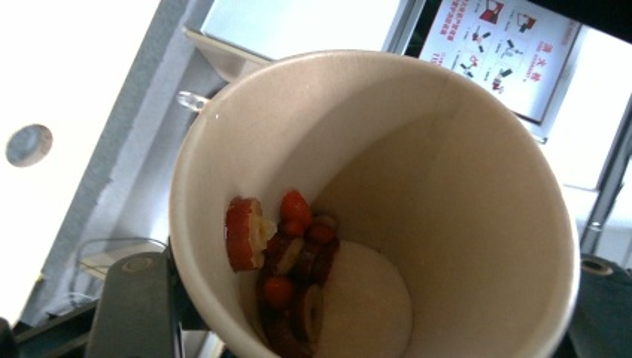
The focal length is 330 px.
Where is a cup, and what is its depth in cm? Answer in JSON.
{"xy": [418, 185], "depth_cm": 12.1}
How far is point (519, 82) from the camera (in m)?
1.42
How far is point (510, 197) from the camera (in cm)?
7.9
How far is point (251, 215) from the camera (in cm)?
9.0
